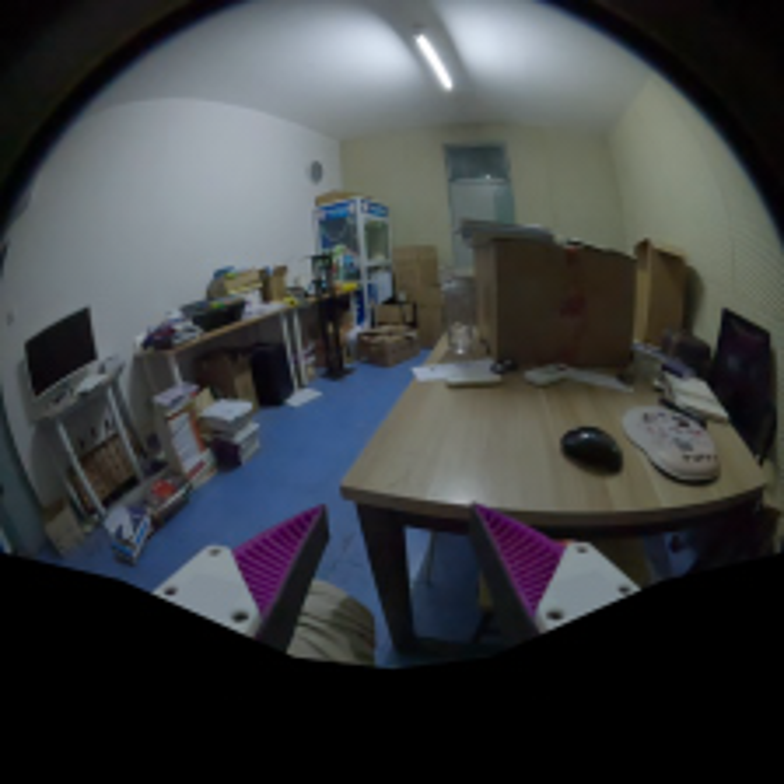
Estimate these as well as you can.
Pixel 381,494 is 0.0 inches above the table.
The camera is 10.0 inches above the table.
